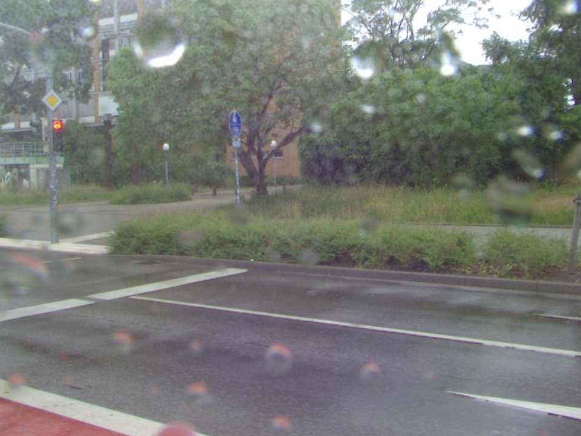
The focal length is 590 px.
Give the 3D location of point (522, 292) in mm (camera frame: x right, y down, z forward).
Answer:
(3237, 993, 8302)

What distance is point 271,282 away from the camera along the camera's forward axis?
9.29 m

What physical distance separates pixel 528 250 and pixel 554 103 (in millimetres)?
19102

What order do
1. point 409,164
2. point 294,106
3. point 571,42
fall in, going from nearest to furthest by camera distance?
point 571,42 → point 294,106 → point 409,164

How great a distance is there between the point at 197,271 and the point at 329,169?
19.3 metres

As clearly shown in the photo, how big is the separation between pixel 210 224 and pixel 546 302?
23.8 feet

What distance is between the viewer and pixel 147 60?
62.7 feet

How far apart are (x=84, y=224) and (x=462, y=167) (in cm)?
1399

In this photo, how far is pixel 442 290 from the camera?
9066 millimetres

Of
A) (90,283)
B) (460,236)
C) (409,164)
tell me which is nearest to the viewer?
(90,283)

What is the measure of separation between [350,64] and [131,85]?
281 inches

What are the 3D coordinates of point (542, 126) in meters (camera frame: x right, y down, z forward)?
(10.97, -3.83, 25.61)

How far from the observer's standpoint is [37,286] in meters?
9.23

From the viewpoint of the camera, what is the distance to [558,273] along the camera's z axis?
8.90 meters

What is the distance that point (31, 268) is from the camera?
11.3 m

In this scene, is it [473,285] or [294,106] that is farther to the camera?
[294,106]

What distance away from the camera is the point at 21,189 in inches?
1421

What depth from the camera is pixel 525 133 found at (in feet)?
84.5

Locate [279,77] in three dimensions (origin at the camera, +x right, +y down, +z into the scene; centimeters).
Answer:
(-42, -518, 2255)

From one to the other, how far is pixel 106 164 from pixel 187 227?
36521 mm

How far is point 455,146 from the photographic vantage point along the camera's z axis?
25.9 m

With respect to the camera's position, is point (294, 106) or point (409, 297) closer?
point (409, 297)
